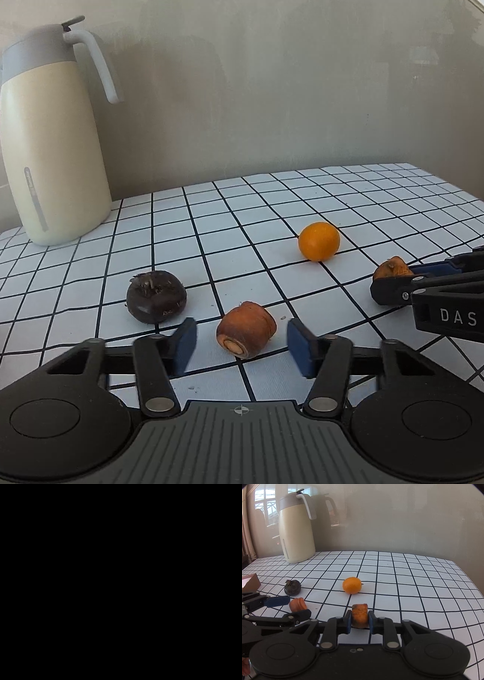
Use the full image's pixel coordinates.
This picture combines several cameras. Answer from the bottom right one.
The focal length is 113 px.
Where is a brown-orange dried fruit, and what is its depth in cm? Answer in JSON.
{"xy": [359, 614], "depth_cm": 12.7}
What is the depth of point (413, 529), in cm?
34.8
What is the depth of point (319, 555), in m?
0.406
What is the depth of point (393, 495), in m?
0.288
